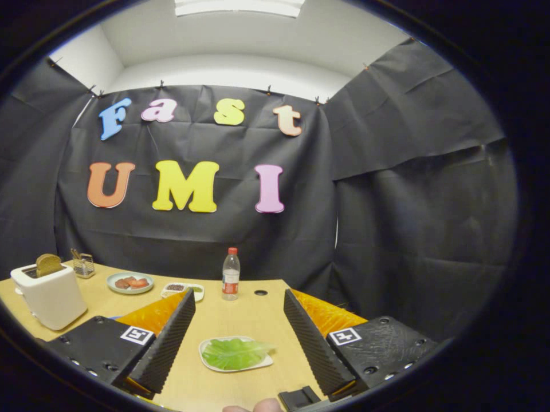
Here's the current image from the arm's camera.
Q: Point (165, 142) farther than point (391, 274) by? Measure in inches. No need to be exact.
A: 9
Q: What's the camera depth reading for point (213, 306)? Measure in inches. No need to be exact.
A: 20
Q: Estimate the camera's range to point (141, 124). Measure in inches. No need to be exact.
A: 32
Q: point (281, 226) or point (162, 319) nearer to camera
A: point (162, 319)
